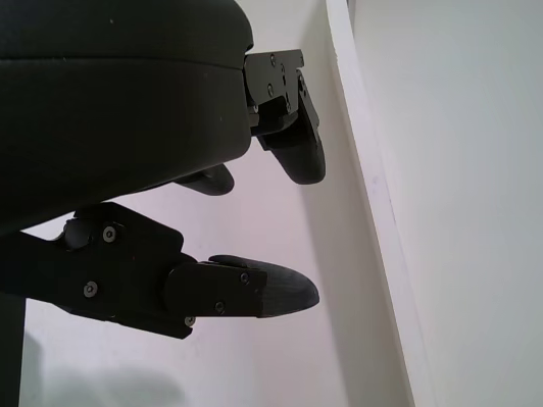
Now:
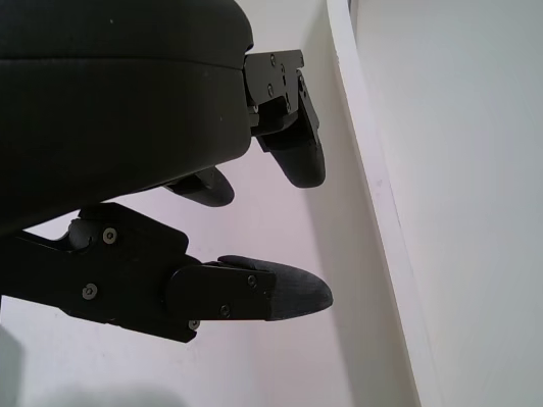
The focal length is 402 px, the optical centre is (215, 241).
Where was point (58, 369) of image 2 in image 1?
[72, 367]
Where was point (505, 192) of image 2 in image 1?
[496, 192]
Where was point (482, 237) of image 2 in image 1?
[473, 235]
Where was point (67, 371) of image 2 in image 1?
[80, 369]
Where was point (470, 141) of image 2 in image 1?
[463, 141]
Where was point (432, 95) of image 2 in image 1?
[427, 95]
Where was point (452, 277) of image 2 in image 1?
[444, 274]
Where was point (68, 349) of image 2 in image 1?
[81, 347]
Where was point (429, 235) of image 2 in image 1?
[422, 232]
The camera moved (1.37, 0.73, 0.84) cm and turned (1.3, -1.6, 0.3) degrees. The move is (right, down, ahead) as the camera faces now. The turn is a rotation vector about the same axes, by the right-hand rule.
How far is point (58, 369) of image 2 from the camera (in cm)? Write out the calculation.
Match in image 1: (72, 367)
Lens distortion: small
With the camera's turn undone = (72, 367) rotated by (-1.3, 1.6, -0.3) degrees = (84, 377)
Parallax in x = 84 - 58 = 26 px
Pixels from centre = 84 - 215 = -131 px
Depth = (focal length × move right - pixels from centre × move ahead) / parallax = (402 × 1.37 - (-131) × 0.84) / 26 = (550.74 - (-110.04)) / 26 = 660.78 / 26 = 25.4 cm
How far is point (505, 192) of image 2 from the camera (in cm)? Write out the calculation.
Match in image 1: (496, 192)
Lens distortion: small
With the camera's turn undone = (496, 192) rotated by (-1.3, 1.6, -0.3) degrees = (512, 199)
Parallax in x = 512 - 505 = 7 px, too small to triangulate
Estimated depth ≈ 49.8 cm
